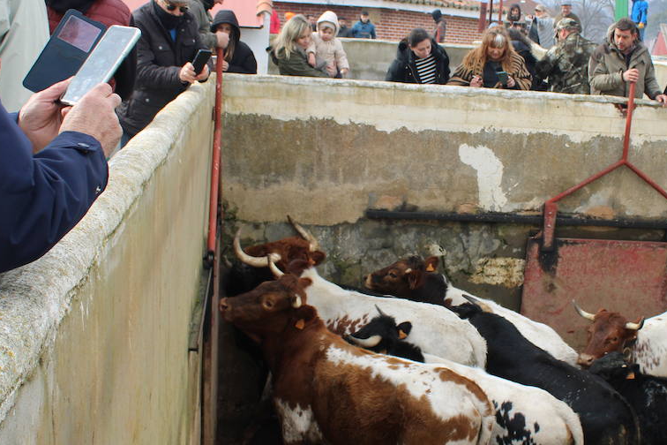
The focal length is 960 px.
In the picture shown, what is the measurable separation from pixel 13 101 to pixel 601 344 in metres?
4.52

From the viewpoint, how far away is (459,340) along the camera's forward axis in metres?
5.94

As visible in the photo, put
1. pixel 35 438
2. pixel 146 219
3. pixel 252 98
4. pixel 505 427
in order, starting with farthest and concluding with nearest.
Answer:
pixel 252 98, pixel 505 427, pixel 146 219, pixel 35 438

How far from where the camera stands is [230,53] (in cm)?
811

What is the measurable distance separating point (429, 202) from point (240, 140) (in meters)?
1.48

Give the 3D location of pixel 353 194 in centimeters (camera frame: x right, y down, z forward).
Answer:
(15, -21, 717)

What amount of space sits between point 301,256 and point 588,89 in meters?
4.02

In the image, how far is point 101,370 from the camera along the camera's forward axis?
180 cm

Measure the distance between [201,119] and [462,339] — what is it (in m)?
2.12

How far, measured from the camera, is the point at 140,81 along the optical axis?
575cm

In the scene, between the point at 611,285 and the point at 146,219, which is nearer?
the point at 146,219

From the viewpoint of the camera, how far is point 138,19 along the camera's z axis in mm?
5863

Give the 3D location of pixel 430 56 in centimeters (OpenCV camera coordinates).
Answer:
(95, -161, 928)

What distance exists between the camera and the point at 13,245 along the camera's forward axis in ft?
4.45

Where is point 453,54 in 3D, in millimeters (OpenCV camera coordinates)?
(2177, -3038, 17250)

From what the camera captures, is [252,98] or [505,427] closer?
[505,427]

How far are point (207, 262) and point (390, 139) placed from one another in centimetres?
197

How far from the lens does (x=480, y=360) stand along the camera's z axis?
5.94 m

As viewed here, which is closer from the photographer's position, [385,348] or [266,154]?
[385,348]

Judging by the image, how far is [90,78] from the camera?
2116 millimetres

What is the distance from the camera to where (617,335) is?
656cm

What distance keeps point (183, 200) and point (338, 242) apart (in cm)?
338

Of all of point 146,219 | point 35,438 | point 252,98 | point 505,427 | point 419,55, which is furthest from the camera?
point 419,55
